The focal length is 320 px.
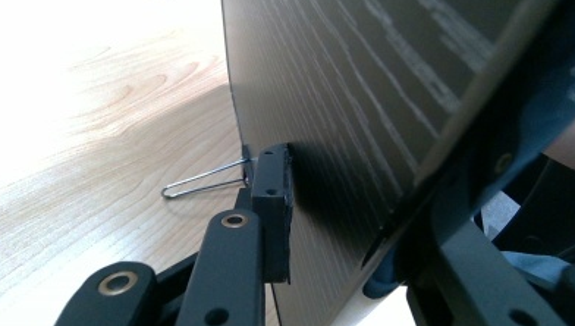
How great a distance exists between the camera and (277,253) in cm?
8.7

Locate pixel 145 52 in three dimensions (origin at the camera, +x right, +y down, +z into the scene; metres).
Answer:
(-0.159, -0.124, 0.358)

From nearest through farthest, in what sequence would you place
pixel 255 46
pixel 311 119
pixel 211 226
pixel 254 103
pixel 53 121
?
pixel 211 226, pixel 311 119, pixel 255 46, pixel 254 103, pixel 53 121

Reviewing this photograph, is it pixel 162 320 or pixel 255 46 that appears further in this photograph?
pixel 255 46

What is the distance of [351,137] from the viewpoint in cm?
7.2

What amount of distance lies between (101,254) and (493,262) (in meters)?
0.219

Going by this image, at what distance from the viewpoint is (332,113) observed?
8.0 centimetres

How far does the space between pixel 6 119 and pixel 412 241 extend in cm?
30.4

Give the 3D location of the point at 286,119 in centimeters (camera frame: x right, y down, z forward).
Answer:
(0.0, -1.8, 13.3)

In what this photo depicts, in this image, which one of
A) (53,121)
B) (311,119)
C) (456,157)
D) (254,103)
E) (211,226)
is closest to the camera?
(456,157)

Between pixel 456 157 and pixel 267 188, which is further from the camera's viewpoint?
pixel 267 188

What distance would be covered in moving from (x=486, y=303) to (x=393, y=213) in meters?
0.021

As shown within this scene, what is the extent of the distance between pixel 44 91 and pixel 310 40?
0.930 feet

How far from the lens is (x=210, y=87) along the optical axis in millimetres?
358

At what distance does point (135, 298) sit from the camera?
0.184 feet

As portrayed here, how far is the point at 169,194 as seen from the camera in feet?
0.824

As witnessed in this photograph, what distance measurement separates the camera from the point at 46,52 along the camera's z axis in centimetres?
30.4

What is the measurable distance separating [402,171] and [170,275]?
5.4 cm

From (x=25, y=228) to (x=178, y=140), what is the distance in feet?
0.421

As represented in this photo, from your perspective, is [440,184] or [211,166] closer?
[440,184]

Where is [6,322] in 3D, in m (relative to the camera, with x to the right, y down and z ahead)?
(-0.149, 0.084, 0.167)

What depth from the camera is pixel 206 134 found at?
30.8 centimetres

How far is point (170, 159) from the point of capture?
0.274 metres
